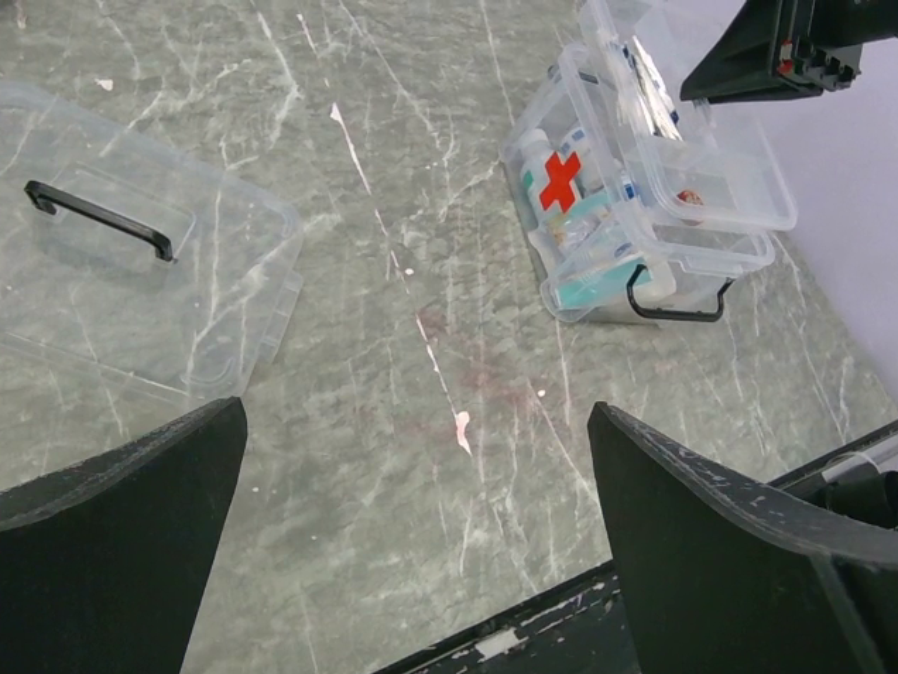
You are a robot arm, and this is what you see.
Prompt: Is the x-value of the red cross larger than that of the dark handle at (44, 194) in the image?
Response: yes

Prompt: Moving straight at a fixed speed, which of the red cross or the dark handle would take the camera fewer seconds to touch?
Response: the dark handle

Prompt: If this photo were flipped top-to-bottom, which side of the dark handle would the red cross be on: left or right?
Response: right

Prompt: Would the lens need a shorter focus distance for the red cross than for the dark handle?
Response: no

